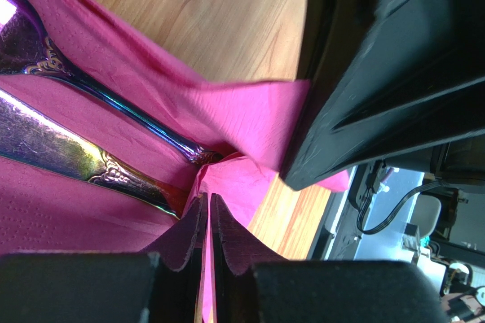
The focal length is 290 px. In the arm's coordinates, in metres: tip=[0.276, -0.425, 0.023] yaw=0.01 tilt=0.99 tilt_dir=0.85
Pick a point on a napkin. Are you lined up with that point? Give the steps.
Napkin: at (1, 207)
Spot straight below the gripper: (193, 196)
Gap right in the picture ≈ -0.086 m
Gap up in the picture ≈ 0.015 m (measured parallel to the ground, though from here the point appears below the landing spot)
Picture right, in the arm's axes = (cos(yaw), sin(yaw)) = (cos(0.01), sin(0.01)) = (1.000, 0.010)
Picture up, in the arm's axes = (-sin(yaw), cos(yaw)) = (-0.010, 1.000)
Move = gap right × picture right + gap up × picture up = -0.086 × (1.000, 0.010) + 0.015 × (-0.010, 1.000) = (-0.086, 0.014) m
Goal = tip + move = (0.276, -0.425) + (-0.086, 0.014) = (0.190, -0.411) m
Length of the move = √((-0.086)² + 0.014²) = 0.087 m
Lined up (within 0.02 m)? 0.087 ≥ 0.02, so no
